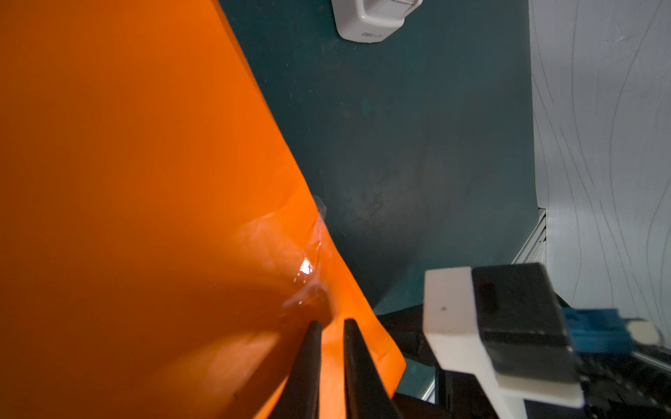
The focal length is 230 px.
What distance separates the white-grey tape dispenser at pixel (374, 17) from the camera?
14.9 centimeters
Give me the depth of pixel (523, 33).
35.4 centimeters
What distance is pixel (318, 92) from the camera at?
15.8 centimeters
